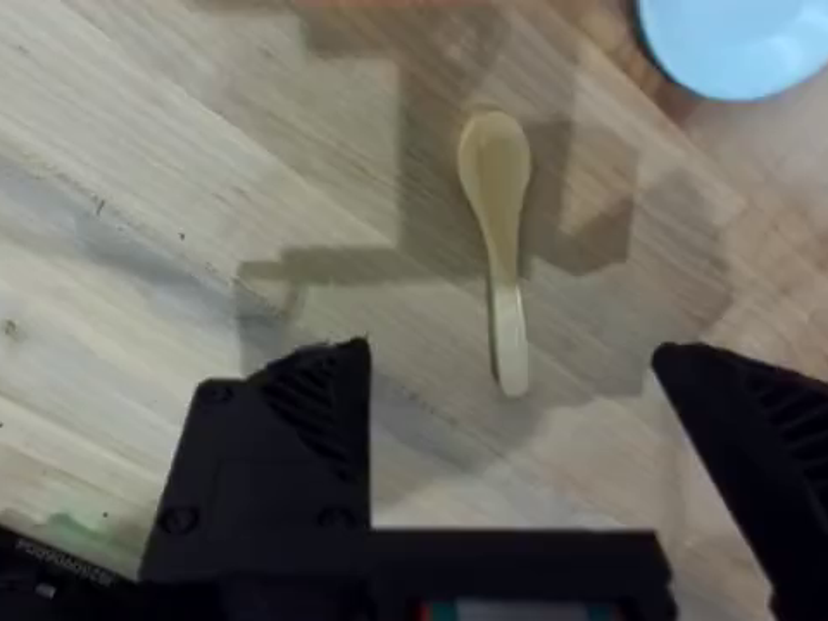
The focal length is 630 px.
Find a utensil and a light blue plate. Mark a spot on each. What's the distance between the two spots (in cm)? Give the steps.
Utensil: pixel (499, 244), depth: about 23.0 cm
Light blue plate: pixel (749, 26), depth: about 20.2 cm
Gap across the image: about 10.0 cm
Depth gap = 23.0 - 20.2 = 2.8 cm
Distance = sqrt(gap across the image^2 + depth gap^2) = sqrt(10.0^2 + 2.8^2) = 10.4 cm
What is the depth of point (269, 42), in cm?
19.6
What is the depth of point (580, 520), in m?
0.29
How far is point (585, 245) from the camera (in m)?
0.23
